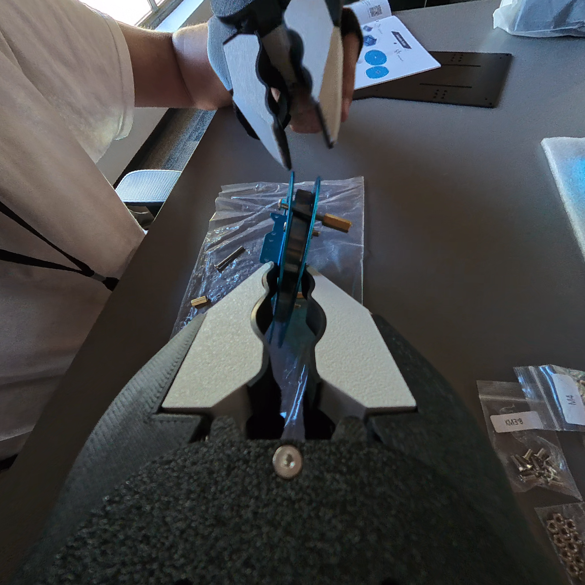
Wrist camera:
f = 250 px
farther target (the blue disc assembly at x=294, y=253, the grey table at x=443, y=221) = grey table
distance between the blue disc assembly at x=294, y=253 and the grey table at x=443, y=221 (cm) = 19.9
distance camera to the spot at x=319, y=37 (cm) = 14.3
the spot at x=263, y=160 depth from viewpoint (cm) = 33.2
